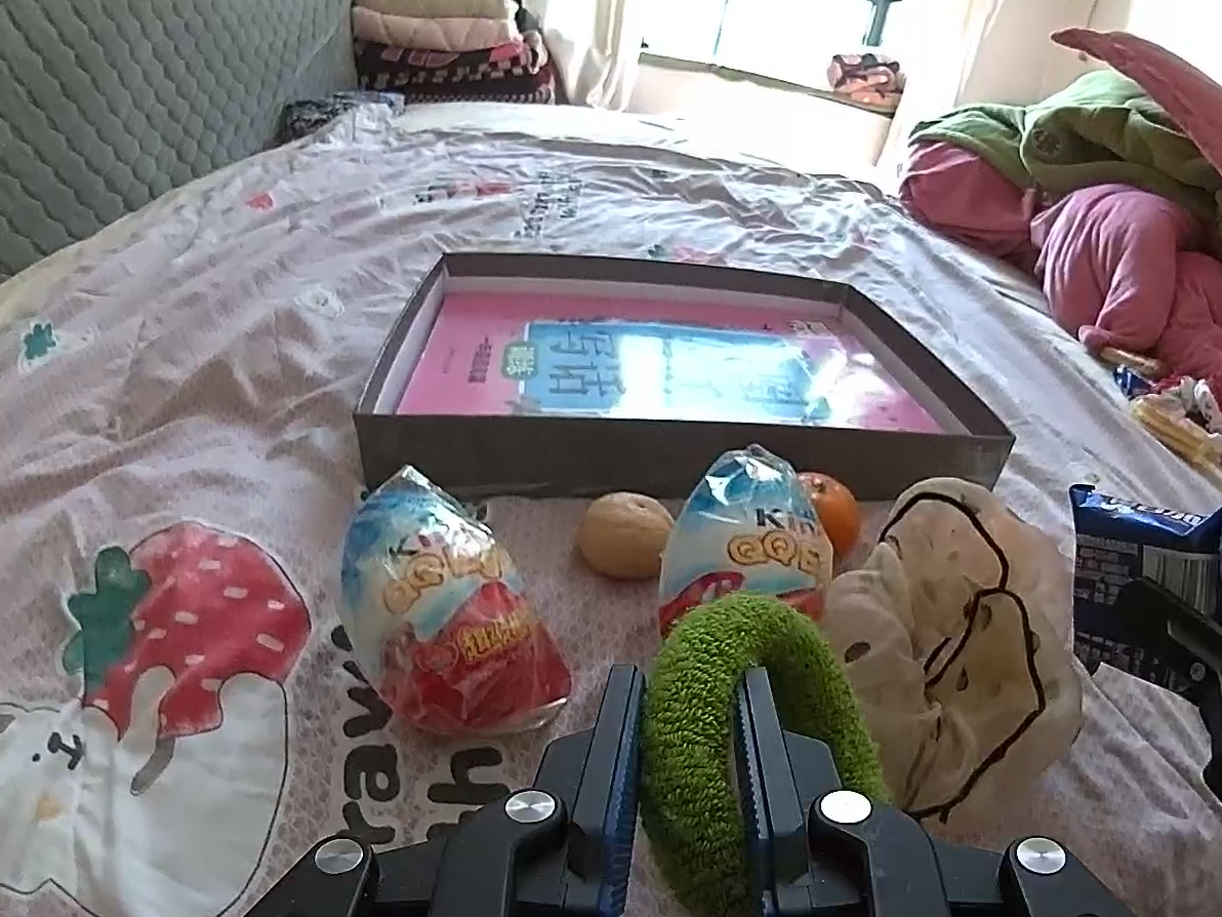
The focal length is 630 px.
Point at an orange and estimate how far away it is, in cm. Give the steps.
Pixel: (833, 500)
Edges: (819, 472), (853, 545)
Size in pixels = √((853 - 819)² + (545 - 472)²) = 81 px
True size ≈ 3.0 cm
Distance = focal length · true size / size in pixels = 630 · 3.0 / 81 = 23.3 cm
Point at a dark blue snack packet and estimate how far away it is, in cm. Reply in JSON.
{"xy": [1124, 542], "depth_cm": 16.7}
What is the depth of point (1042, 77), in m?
2.414
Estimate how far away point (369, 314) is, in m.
0.351
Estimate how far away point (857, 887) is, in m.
0.065
